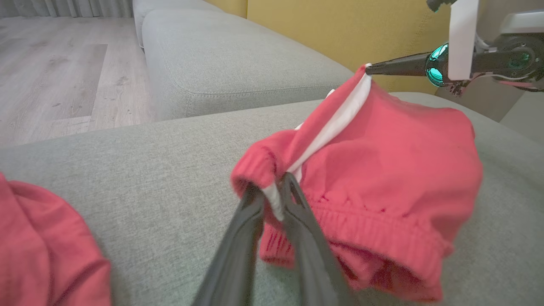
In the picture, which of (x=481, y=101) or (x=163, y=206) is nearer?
(x=163, y=206)

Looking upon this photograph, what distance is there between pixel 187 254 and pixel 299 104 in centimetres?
26.3

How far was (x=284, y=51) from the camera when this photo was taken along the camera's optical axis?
0.603 meters

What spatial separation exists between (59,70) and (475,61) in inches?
68.95

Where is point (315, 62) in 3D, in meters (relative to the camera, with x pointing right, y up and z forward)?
(0.127, 0.290, 0.598)

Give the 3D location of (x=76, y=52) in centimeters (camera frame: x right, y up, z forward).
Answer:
(-136.7, 77.7, 138.0)

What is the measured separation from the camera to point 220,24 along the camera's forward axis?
783 mm

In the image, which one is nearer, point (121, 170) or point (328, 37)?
point (121, 170)

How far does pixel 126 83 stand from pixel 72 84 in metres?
0.247

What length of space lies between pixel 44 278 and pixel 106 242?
0.044m

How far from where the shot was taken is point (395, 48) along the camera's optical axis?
0.580m

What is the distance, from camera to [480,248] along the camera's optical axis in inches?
5.95

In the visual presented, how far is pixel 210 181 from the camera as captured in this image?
0.551 feet

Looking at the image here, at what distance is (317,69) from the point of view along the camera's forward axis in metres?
0.569

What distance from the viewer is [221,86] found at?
16.90 inches

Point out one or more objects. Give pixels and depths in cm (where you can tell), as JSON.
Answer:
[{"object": "shorts", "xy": [382, 170]}, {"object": "couch", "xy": [149, 170], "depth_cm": 17.1}]

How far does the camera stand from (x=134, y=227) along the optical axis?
12.9cm

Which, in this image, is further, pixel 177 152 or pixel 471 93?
pixel 471 93
